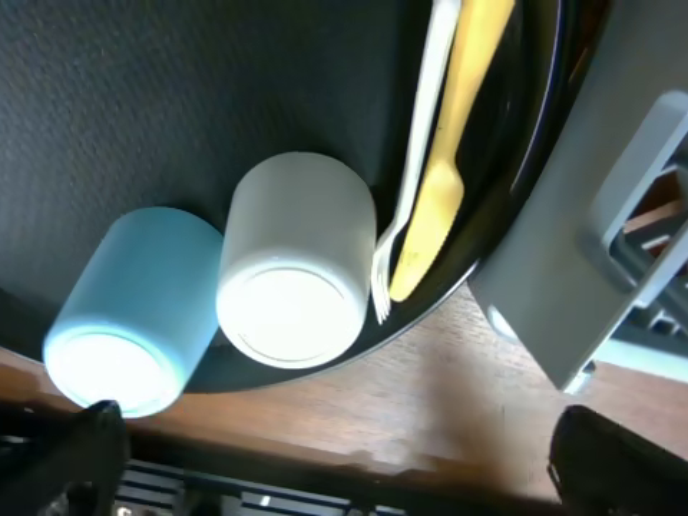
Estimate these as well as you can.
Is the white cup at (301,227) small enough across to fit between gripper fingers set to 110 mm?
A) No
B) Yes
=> B
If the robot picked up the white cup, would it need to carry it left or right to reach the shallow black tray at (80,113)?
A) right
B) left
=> B
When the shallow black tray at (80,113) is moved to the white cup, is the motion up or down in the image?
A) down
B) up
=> A
